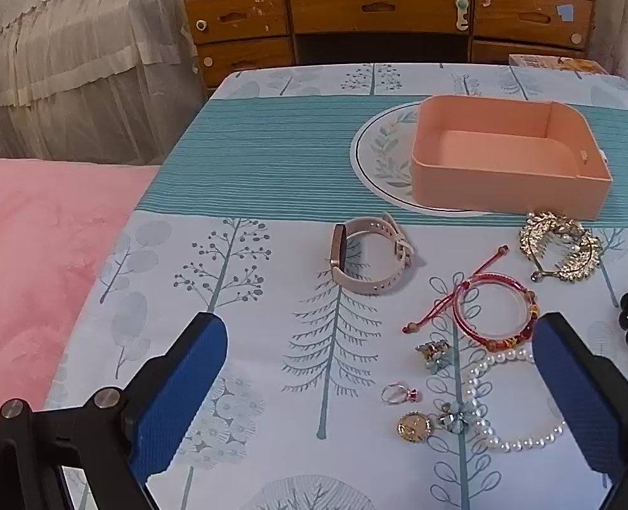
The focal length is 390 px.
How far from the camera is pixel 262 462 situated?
21.5 centimetres

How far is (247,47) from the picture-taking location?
101.1 centimetres

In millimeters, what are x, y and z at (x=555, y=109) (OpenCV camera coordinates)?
(245, -146, 324)

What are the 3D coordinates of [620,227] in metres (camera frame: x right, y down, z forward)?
(0.266, -0.015, 0.265)

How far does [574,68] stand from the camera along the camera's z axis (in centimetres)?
63.3

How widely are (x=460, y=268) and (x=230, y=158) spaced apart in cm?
27.2

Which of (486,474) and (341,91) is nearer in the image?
(486,474)

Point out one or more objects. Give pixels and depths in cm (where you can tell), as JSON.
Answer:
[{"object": "round printed mat", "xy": [385, 156], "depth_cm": 37.5}, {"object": "pale smartwatch", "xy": [370, 261], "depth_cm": 29.8}, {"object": "gold round pendant", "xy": [414, 427], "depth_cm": 20.8}, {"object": "small ring", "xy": [399, 394]}]

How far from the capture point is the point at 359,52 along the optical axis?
955 mm

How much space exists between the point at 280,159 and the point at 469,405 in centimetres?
29.8

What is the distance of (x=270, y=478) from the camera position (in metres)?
0.207

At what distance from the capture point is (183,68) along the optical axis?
1.132 meters

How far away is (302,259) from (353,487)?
0.175 meters

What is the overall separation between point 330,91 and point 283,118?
8.3 centimetres

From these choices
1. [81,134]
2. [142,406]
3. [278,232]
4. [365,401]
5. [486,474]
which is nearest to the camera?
[142,406]

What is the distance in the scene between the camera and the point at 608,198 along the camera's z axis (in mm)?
288

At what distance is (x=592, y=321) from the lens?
0.732 ft

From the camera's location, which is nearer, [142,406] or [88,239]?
[142,406]
